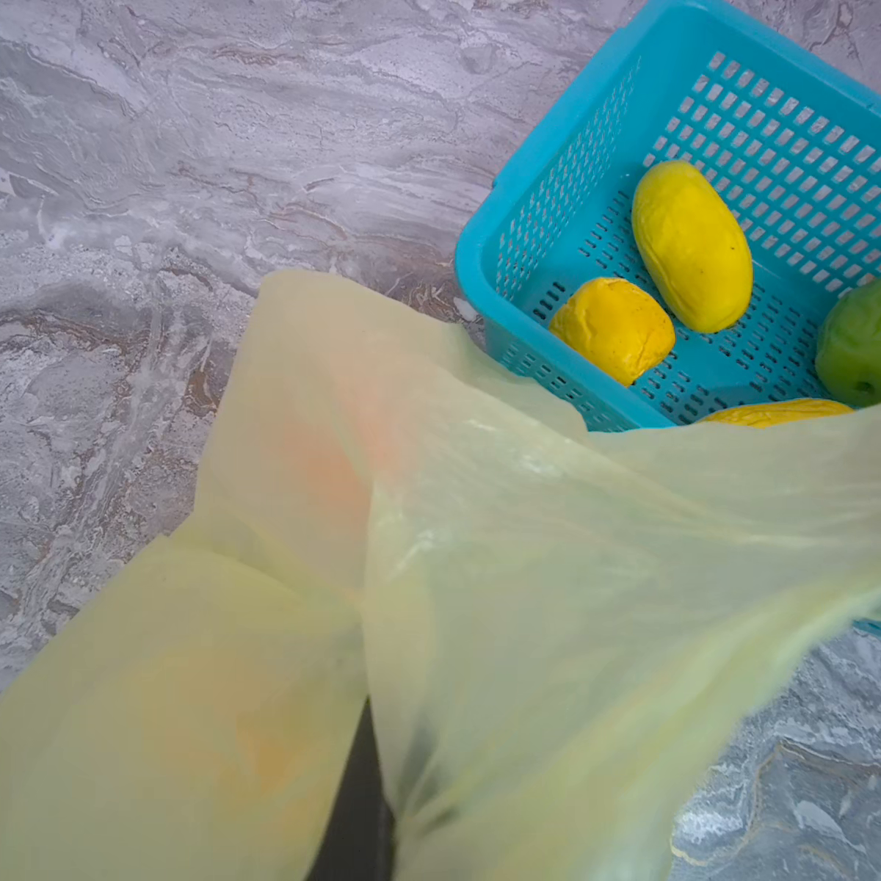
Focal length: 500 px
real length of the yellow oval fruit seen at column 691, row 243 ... 0.115 m.
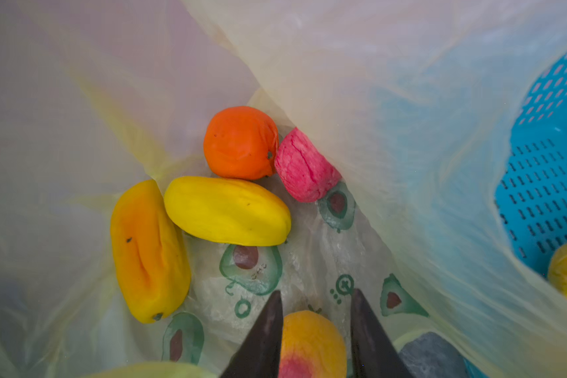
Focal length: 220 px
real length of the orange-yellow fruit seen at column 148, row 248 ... 0.120 m.
